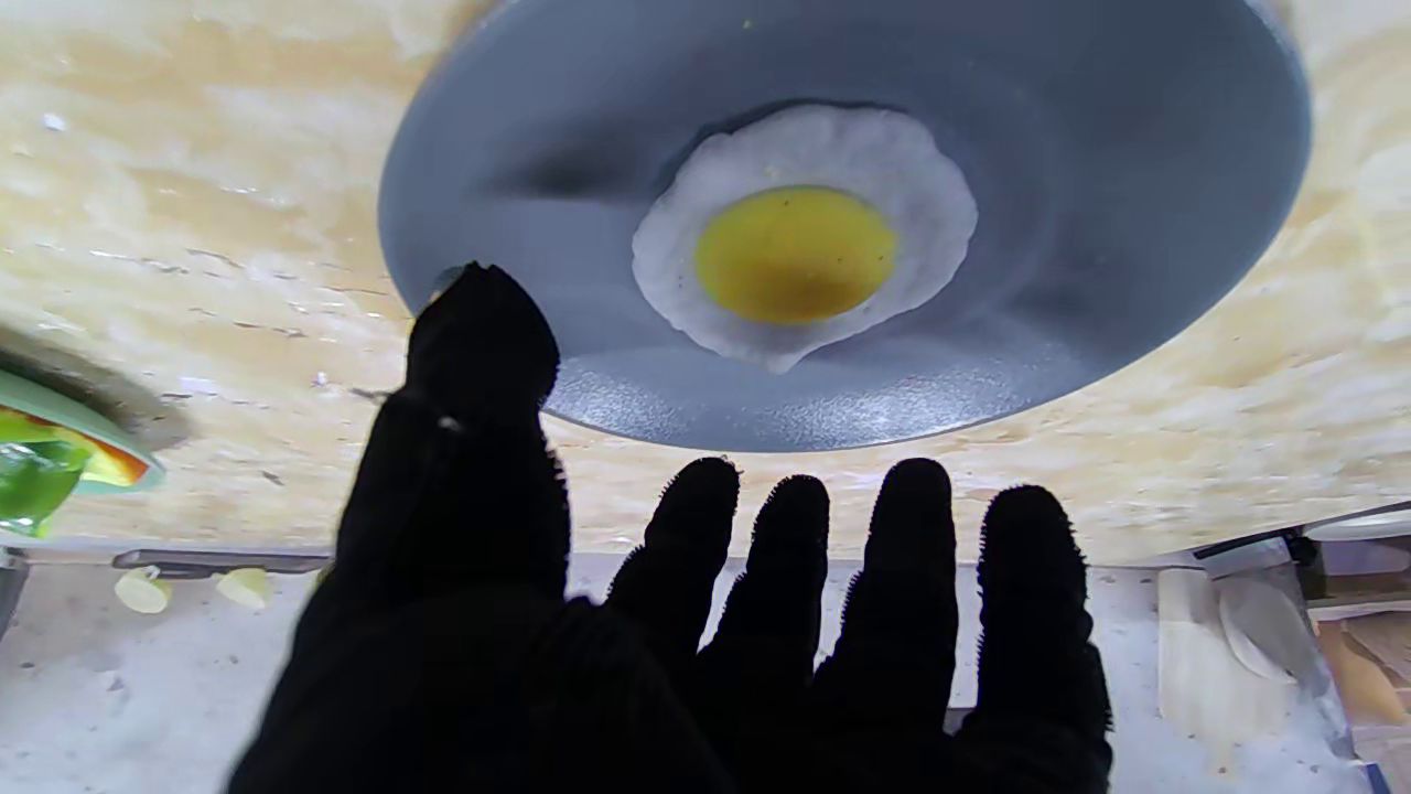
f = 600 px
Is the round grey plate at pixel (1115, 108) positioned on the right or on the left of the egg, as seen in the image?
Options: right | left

right

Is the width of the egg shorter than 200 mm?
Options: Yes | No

Yes

